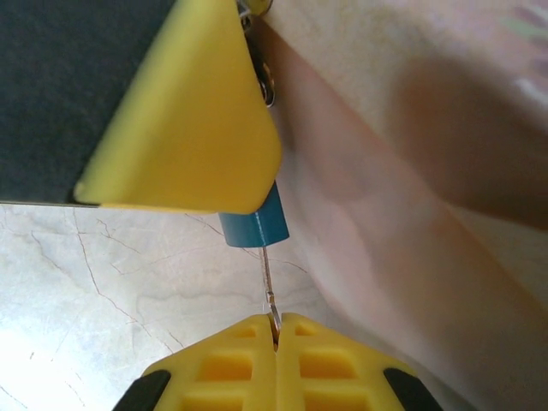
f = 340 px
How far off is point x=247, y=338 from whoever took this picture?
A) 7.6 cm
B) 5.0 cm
A
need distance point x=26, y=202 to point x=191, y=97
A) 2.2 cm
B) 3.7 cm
A
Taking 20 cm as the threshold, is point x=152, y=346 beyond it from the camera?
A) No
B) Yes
A
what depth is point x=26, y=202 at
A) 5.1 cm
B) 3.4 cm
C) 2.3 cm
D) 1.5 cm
B
